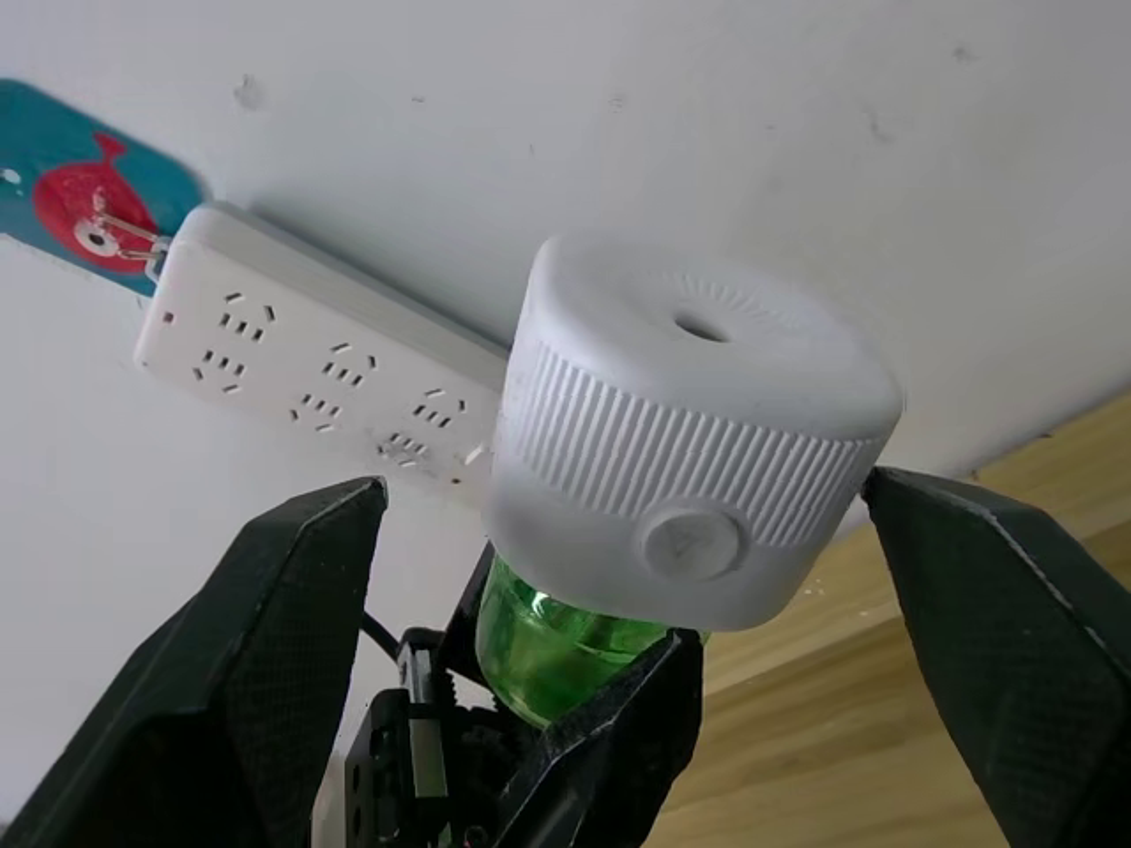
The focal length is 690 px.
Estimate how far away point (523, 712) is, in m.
0.132
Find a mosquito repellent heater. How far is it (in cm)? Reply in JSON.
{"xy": [688, 456], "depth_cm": 8.1}
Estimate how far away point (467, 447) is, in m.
0.310
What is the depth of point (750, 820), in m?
0.371
